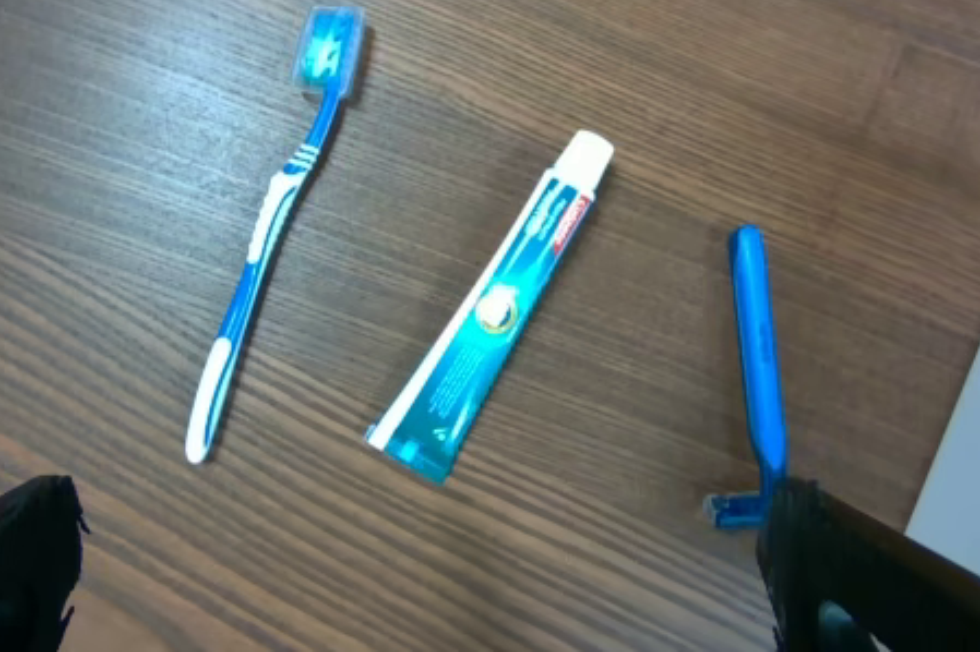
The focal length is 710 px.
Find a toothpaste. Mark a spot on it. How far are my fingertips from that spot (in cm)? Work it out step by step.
Where the fingertips would meet: pixel (417, 512), depth ≈ 9.5 cm
Toothpaste: pixel (420, 430), depth ≈ 26.9 cm
Forward = object depth - fingertip depth = 26.9 - 9.5 = 17.4 cm
Right of the fingertips ≈ -0.1 cm
Down from the fingertips ≈ 3.0 cm
Distance = √(forward² + right² + down²) = √(17.4² + (-0.1)² + 3.0²) = 17.7 cm
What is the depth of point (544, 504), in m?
0.272
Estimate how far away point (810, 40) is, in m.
0.287
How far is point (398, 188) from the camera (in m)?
0.283
